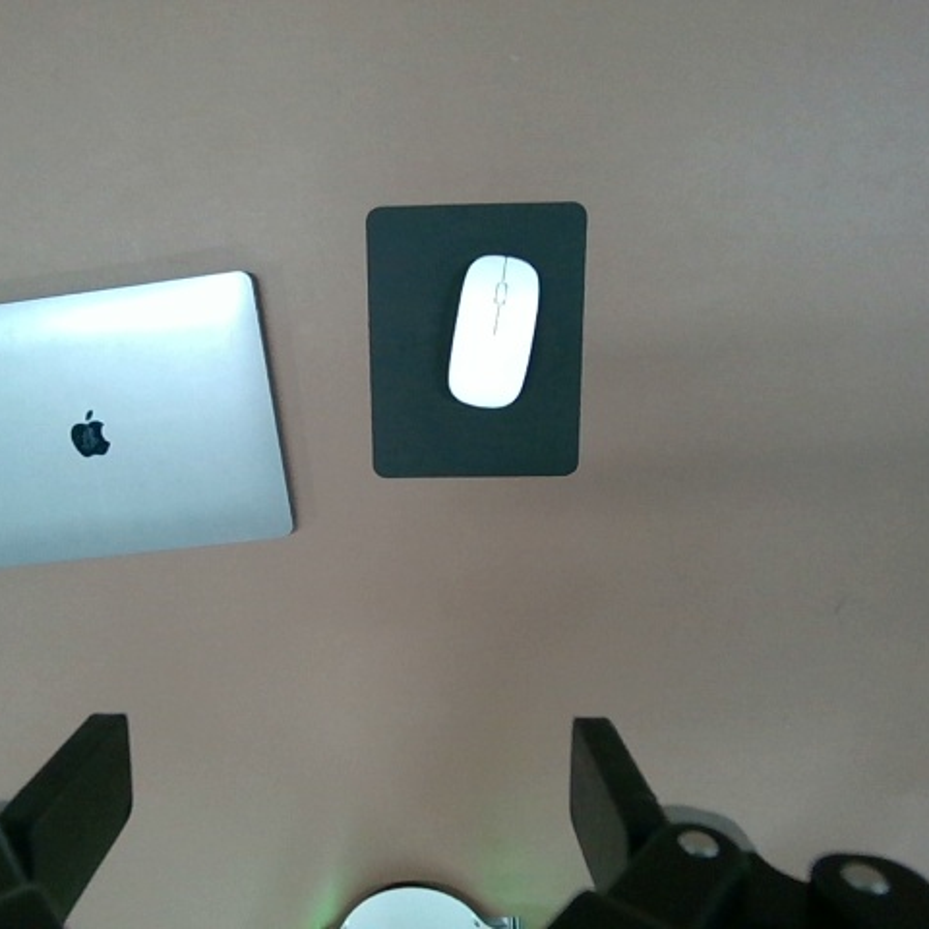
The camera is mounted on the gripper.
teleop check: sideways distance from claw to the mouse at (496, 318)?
8.3 cm right.

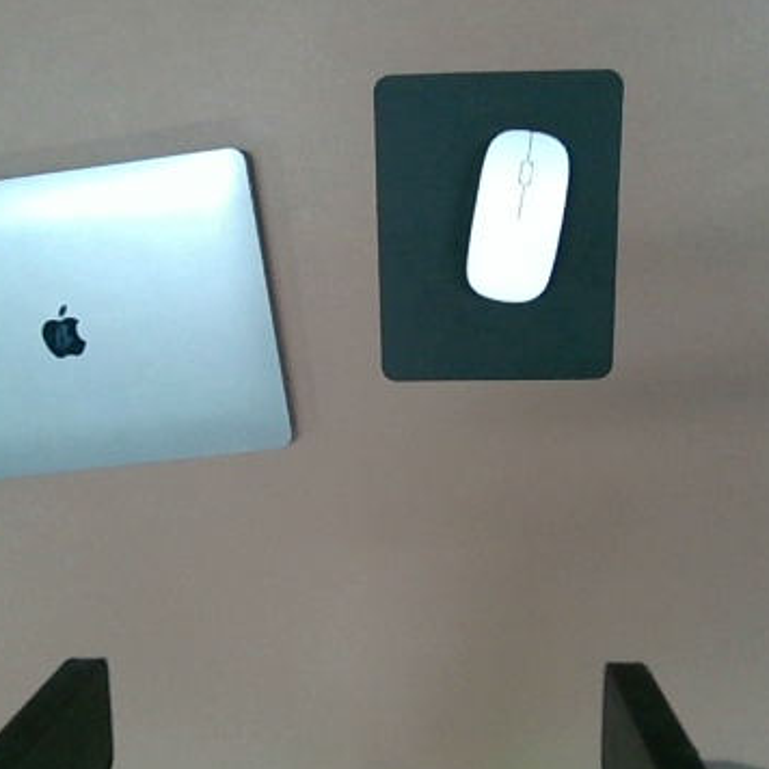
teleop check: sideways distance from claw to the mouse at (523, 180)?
8.4 cm right.

